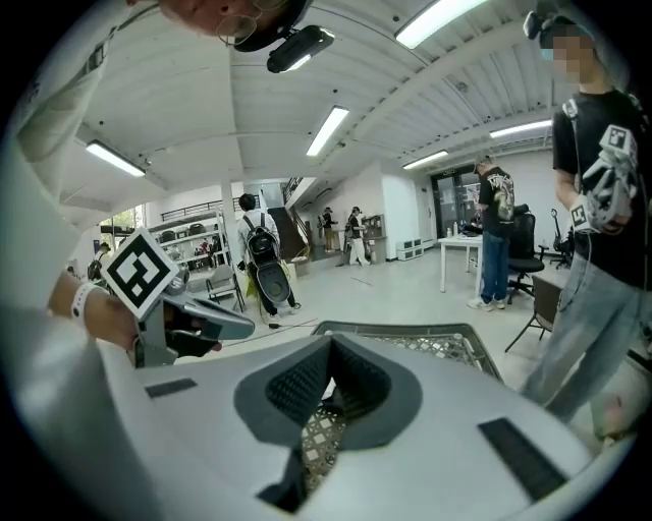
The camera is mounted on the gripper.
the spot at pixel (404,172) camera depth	412 cm
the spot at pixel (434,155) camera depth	266 cm
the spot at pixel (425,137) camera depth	261 cm
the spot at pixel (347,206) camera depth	518 cm
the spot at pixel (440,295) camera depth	189 cm
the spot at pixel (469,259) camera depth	235 cm
